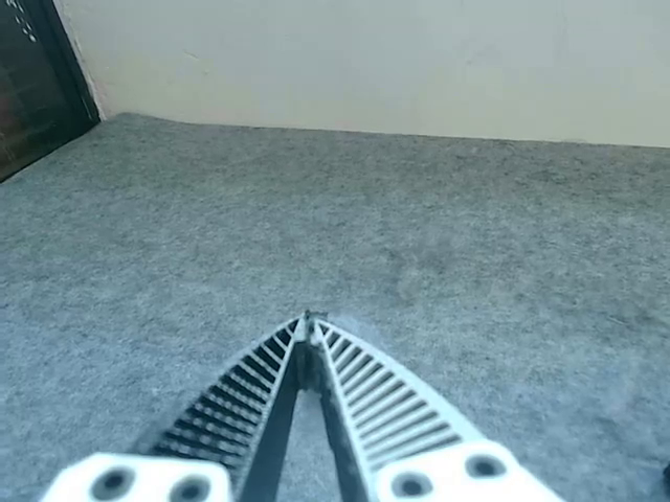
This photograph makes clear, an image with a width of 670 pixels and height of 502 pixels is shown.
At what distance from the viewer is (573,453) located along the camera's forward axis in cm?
20.9

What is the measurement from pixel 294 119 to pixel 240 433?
17.60 inches

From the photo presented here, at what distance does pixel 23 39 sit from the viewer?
48.5cm

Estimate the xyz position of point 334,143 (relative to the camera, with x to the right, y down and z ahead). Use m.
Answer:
(-0.001, -0.106, 0.467)

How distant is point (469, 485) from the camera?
0.071m

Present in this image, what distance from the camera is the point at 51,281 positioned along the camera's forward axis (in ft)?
1.114

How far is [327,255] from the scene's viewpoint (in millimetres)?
332

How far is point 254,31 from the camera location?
45.7 cm

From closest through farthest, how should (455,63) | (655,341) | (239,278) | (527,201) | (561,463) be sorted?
1. (561,463)
2. (655,341)
3. (239,278)
4. (527,201)
5. (455,63)

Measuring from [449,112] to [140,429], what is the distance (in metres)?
0.365

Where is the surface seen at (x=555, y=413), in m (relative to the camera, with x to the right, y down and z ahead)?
(0.104, 0.077, 0.224)

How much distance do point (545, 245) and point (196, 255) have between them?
246mm

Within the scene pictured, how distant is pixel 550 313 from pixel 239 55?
15.00 inches

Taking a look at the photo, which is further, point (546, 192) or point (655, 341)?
point (546, 192)

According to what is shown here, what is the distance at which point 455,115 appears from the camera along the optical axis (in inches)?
17.50

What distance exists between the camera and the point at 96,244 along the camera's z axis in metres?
0.371

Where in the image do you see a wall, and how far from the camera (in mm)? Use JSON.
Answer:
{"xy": [366, 63], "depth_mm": 441}

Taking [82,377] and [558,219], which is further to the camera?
[558,219]
